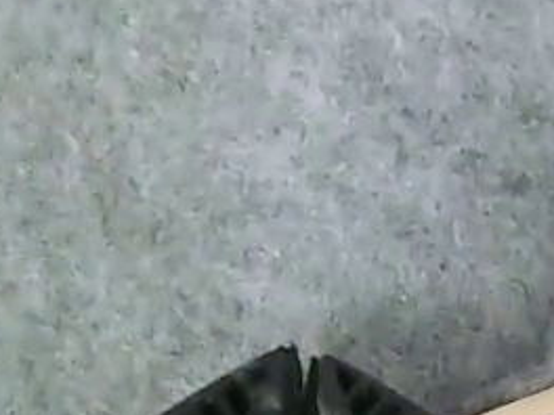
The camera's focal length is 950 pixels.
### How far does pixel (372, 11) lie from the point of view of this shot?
about 17.4 centimetres

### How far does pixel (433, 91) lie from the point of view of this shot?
about 17.2 centimetres

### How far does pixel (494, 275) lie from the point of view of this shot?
about 16.5 centimetres

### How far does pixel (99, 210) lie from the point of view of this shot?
about 15.8 centimetres

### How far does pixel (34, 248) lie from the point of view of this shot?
about 15.5 centimetres

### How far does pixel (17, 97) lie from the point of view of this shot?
about 16.1 centimetres

